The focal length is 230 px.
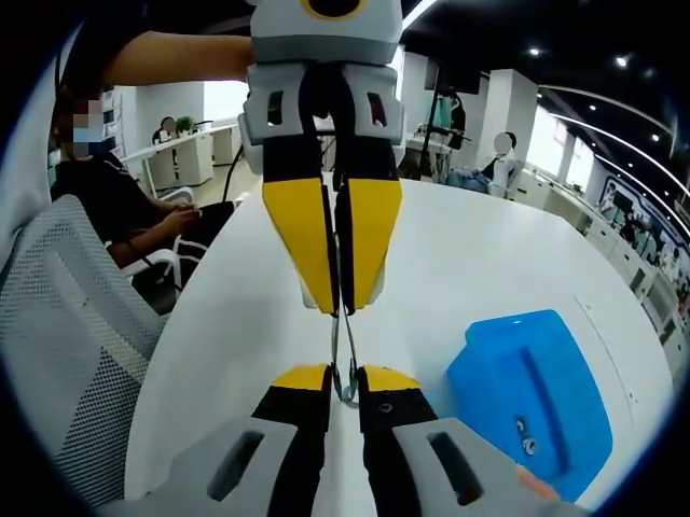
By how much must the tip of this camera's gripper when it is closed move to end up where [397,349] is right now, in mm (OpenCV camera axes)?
(38, 9, 49)

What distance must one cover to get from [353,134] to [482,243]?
33.7cm

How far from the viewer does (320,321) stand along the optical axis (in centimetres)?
19.1

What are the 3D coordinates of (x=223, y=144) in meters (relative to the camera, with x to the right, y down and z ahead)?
(-2.084, -2.022, 3.088)

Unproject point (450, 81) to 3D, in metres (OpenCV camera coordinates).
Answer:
(0.761, -1.341, 1.141)

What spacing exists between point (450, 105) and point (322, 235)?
1.89 metres

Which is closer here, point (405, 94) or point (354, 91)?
point (354, 91)

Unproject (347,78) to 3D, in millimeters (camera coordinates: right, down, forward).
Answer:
(1, -94, 88)

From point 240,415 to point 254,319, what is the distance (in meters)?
0.09

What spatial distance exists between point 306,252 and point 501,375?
7.72 inches

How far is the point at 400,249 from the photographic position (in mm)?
293

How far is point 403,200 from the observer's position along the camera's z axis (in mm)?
434

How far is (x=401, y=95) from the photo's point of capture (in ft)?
10.18

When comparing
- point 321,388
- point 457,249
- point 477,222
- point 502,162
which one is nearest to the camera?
point 321,388

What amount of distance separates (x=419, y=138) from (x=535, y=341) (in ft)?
7.08

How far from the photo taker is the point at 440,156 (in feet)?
6.14

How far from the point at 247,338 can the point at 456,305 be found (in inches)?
8.04

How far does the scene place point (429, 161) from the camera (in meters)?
1.92

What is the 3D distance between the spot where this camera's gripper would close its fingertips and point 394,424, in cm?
6.8

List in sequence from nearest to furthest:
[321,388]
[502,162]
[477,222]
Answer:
[321,388]
[477,222]
[502,162]

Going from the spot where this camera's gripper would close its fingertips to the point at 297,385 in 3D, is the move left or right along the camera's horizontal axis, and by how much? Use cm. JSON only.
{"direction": "left", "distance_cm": 2.4}

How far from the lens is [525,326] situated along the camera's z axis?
14.7cm

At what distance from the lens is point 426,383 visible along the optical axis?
149 millimetres

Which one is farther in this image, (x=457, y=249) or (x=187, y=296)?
(x=457, y=249)

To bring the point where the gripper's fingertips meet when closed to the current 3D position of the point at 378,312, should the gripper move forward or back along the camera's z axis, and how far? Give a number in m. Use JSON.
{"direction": "forward", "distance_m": 0.080}

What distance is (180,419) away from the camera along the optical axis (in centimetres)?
9.9

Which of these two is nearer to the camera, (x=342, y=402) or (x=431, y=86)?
(x=342, y=402)
